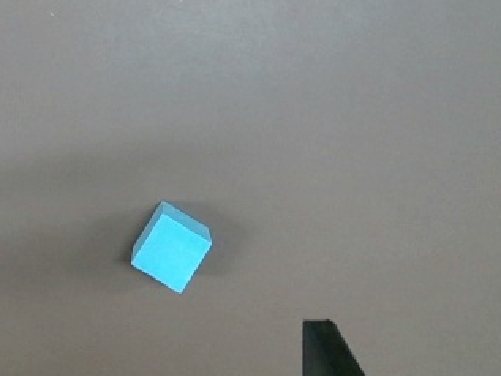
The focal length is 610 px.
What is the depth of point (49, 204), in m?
0.66
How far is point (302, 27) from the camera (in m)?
0.65
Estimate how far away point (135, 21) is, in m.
0.65
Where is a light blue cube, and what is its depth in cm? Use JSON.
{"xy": [173, 245], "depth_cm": 60.6}
